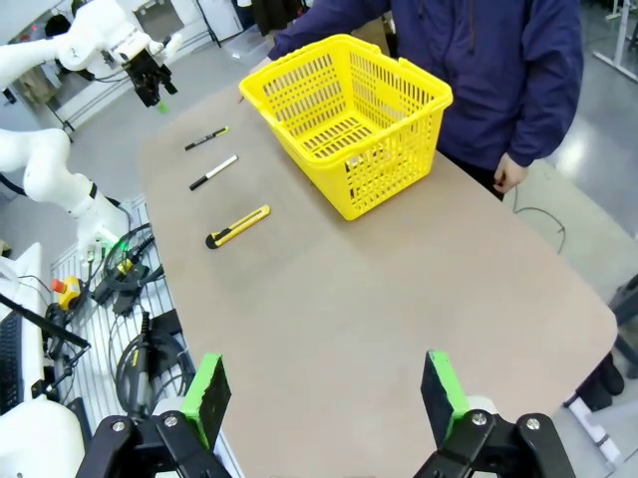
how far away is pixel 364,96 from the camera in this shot 73.6 centimeters.
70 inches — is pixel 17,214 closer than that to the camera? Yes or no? No.
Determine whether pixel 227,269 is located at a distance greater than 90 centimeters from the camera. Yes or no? No.
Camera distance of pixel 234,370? 54.2 centimeters.
